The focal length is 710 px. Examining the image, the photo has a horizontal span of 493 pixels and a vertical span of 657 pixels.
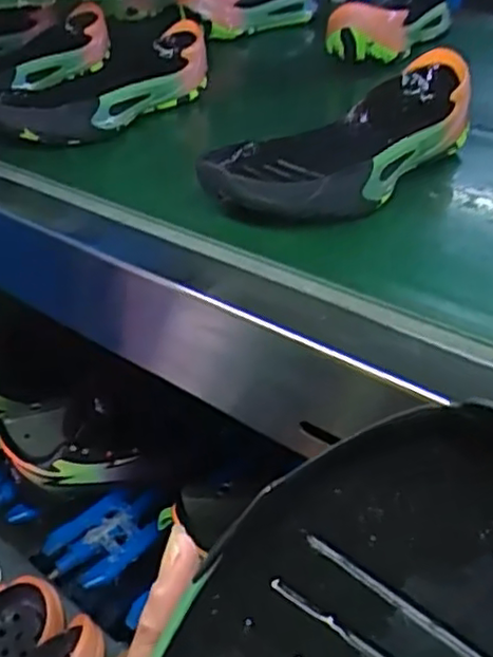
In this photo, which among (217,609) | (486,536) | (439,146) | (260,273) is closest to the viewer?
(486,536)

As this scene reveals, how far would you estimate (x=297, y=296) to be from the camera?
0.396m

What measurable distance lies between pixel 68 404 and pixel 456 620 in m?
0.624

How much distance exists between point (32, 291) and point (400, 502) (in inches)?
14.77

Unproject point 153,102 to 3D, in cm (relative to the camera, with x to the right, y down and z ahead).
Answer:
(-8.5, -20.4, 65.8)

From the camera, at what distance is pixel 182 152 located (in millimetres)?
684

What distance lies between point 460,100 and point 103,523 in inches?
21.41

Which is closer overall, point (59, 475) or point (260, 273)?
point (260, 273)

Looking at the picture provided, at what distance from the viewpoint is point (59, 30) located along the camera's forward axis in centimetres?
82.2

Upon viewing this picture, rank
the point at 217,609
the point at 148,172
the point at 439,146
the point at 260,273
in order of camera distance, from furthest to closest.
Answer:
the point at 148,172
the point at 439,146
the point at 260,273
the point at 217,609

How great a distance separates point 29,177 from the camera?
1.804 ft

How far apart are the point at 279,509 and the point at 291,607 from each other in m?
0.031

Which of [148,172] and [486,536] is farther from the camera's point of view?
[148,172]

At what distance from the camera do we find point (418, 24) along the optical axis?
0.773 m

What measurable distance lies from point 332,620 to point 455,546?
4.5 cm

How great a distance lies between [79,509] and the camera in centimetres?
79.7

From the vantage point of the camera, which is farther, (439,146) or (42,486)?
(42,486)

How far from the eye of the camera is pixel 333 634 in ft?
0.701

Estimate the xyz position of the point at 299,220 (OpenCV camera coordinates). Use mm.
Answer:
(33, -68, 458)

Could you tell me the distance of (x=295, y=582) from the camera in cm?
22.2

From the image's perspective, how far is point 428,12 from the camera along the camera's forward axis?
0.798 meters

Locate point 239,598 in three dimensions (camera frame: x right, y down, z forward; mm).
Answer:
(-2, 87, 223)

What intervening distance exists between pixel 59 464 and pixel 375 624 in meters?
0.617
